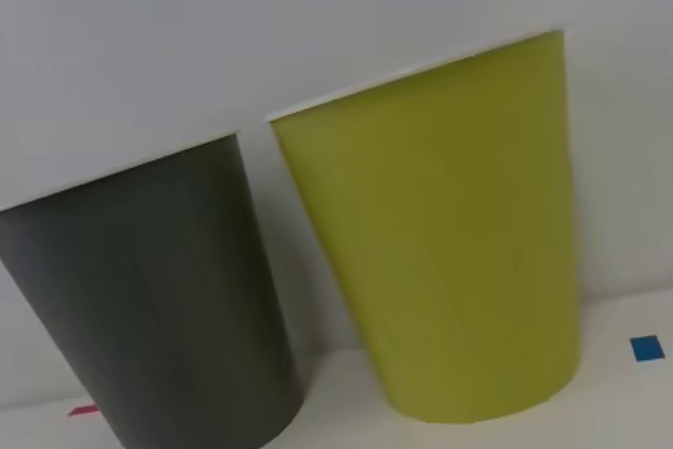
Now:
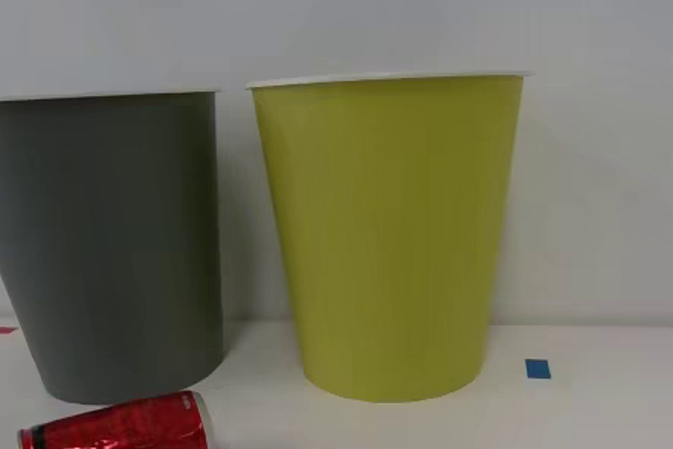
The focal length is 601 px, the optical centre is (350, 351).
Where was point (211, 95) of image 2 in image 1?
[231, 138]
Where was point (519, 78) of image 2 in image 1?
[558, 33]
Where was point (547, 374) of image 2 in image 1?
[658, 353]
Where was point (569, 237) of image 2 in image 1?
[652, 190]
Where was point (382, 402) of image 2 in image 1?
[476, 421]
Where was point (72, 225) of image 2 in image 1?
[121, 306]
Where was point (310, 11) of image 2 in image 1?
[315, 22]
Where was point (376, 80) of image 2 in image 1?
[393, 81]
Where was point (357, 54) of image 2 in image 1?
[374, 52]
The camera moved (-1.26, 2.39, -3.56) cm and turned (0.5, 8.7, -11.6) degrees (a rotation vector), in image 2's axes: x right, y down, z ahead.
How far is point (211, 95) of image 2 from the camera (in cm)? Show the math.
Match in image 1: (231, 138)
Lens distortion: small
Corrected for the turn = (231, 138) rotated by (-0.5, -8.7, 11.6) degrees = (181, 106)
Disparity in x = 181 - 211 = -30 px
Pixels from centre = 181 - 350 = -169 px
Depth = (focal length * move right - pixels from centre * move ahead) / disparity = (601 * (-1.26) - (-169) * (-3.56)) / (-30) = (-757.26 - 601.64) / (-30) = -1358.9 / (-30) = 45.3 cm
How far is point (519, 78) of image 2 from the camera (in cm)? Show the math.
Match in image 1: (558, 33)
Lens distortion: small
Corrected for the turn = (558, 33) rotated by (-0.5, -8.7, 11.6) degrees = (515, 91)
Disparity in y = 91 - 78 = 13 px
Pixels from centre = 91 - 351 = -260 px
Depth = (focal length * move down - pixels from centre * move ahead) / disparity = (601 * 2.39 - (-260) * (-3.56)) / 13 = (1436.39 - 925.6) / 13 = 510.79 / 13 = 39.3 cm
